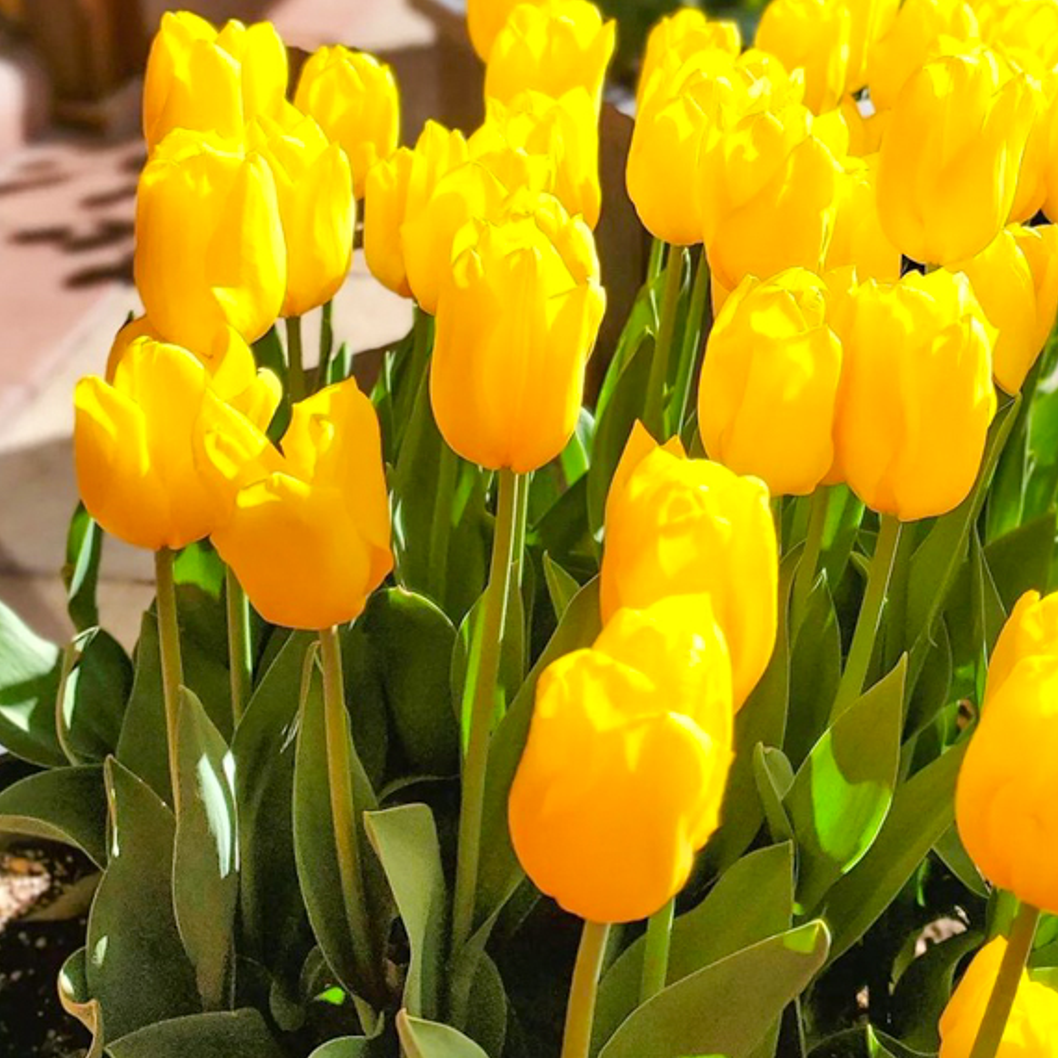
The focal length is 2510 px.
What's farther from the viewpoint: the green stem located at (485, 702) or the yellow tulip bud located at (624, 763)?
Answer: the green stem
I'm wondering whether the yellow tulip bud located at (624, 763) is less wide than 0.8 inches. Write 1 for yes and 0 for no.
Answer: 0
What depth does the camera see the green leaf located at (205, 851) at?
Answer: 24.4 inches
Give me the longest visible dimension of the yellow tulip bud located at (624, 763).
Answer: 2.7 inches
